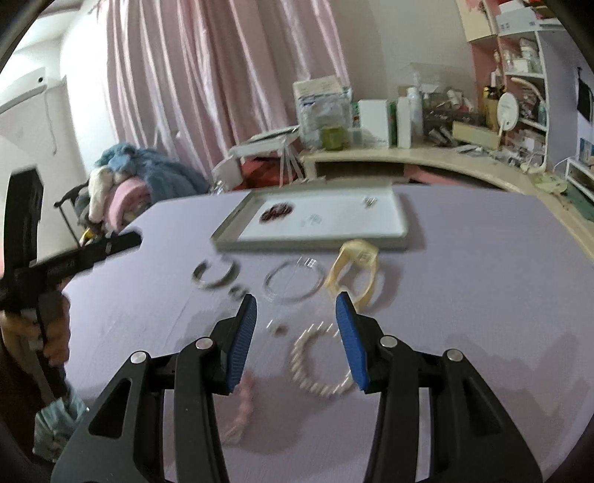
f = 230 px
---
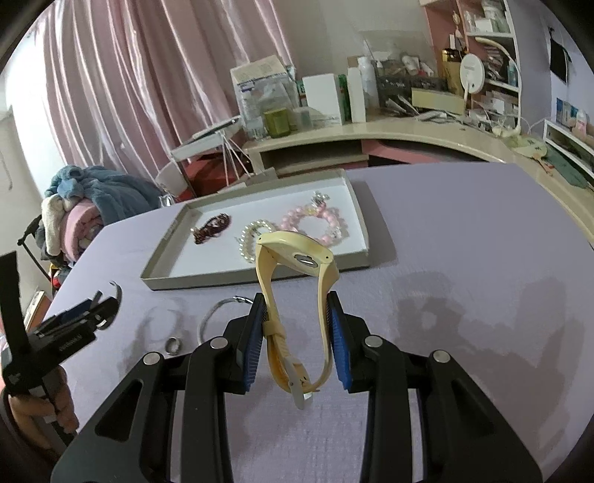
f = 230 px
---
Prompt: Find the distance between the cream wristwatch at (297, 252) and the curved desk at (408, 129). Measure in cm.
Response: 66.1

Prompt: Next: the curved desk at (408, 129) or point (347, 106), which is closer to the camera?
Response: curved desk at (408, 129)

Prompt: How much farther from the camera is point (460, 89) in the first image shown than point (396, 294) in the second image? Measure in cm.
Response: 50.9

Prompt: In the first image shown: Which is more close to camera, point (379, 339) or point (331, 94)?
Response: point (379, 339)

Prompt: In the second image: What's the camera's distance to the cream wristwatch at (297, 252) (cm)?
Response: 12.2

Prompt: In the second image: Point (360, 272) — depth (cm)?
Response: 22.9

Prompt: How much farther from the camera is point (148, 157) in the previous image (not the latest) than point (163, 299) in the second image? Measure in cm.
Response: 80.2

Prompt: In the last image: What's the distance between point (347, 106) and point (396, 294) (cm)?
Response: 70.8

